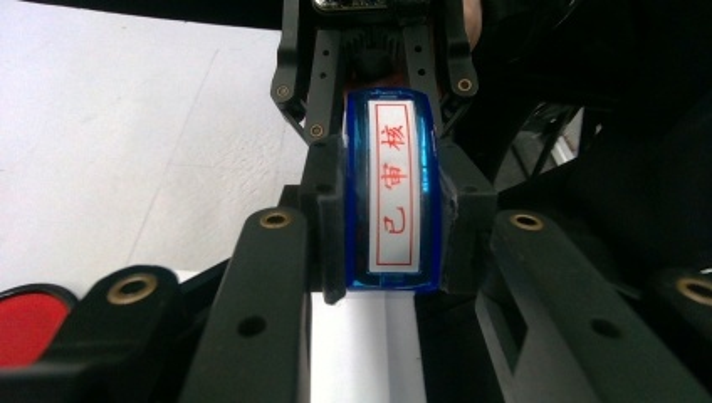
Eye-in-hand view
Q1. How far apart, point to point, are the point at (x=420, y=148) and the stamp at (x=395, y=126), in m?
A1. approx 0.010m

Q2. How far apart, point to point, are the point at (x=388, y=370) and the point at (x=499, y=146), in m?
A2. approx 0.300m

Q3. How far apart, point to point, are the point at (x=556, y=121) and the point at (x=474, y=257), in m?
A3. approx 0.882m

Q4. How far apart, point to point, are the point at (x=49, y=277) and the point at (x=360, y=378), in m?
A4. approx 0.211m

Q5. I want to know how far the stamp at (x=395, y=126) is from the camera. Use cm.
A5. It's about 10.4cm away.

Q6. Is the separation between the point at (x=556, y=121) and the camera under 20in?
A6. no

